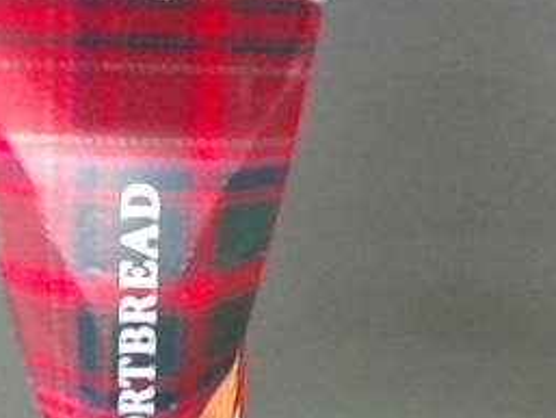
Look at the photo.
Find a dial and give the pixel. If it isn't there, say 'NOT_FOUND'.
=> NOT_FOUND
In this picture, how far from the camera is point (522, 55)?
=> 21.2 in
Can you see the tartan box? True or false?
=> true
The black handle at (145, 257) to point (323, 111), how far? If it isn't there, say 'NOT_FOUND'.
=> NOT_FOUND
